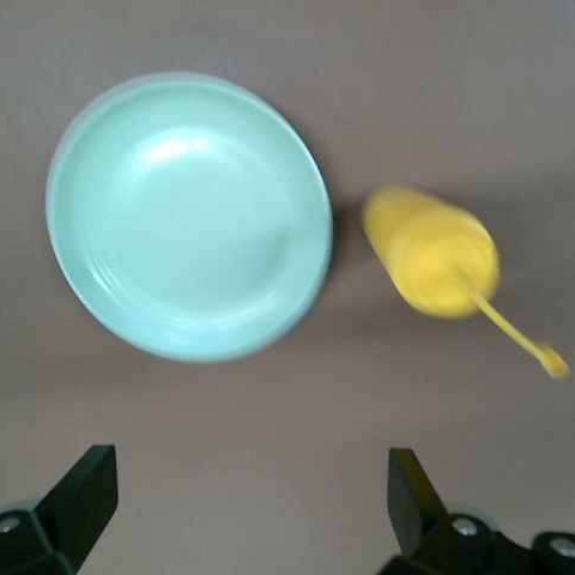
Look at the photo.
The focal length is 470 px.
approach-axis distance from the gripper tips to the mint green plate seen at (x=187, y=209): 189 millimeters
the mint green plate seen at (x=187, y=209) vertical misalignment, end effector frame: Up 98 millimeters
the mint green plate seen at (x=187, y=209) lateral offset relative to the gripper: Left 61 millimeters
